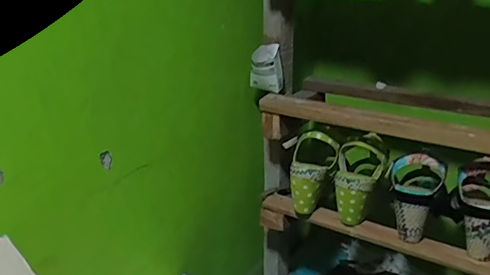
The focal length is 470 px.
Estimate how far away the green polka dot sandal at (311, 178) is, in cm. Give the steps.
Opposite edges: (321, 131), (300, 215)
Physical size ≈ 15.2 cm
Apparent size = sqrt((321 - 300)^2 + (215 - 131)^2) = 87 px
Depth = focal length * physical size / apparent size = 470 * 15.2 / 87 = 82.1 cm
